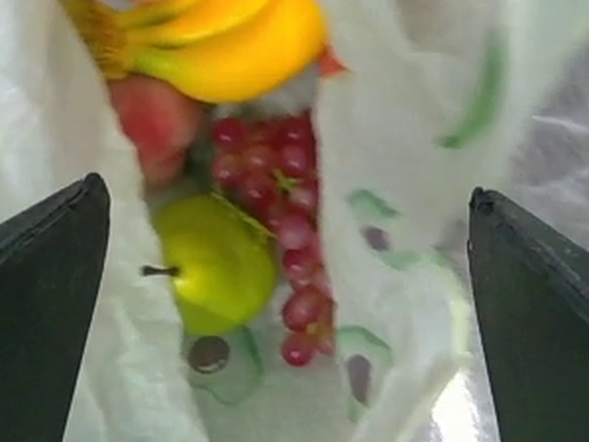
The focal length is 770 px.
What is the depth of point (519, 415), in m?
0.113
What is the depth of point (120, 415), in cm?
30.5
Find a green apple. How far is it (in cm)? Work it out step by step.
Position in the image: (207, 258)
Edge pixels: (169, 201), (253, 317)
Size in the image = √((253 − 169)² + (317 − 201)²) = 143 px
Physical size ≈ 7.2 cm
Distance from the camera = focal length × physical size ÷ size in the image = 770 × 7.2 ÷ 143 = 38.8 cm
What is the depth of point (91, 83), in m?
0.360
